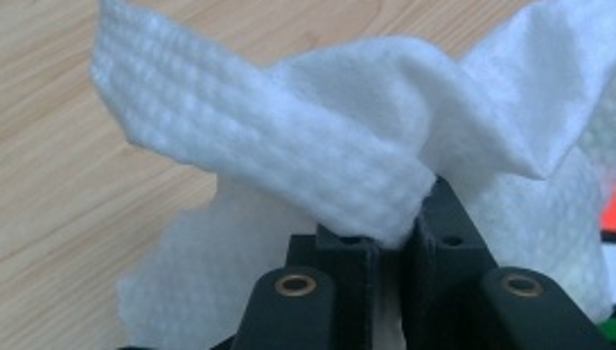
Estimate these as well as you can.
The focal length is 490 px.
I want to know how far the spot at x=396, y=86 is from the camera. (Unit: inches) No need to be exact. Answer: Close to 3 in.
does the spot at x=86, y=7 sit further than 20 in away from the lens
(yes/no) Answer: no
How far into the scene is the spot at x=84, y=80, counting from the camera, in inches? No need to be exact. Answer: 8 in from the camera.
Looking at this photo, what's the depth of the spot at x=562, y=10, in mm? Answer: Looks like 94 mm.
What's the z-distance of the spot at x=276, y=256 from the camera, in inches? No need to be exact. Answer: The depth is 4 in.
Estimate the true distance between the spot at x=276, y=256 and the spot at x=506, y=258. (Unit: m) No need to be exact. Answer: Estimated: 0.05 m.
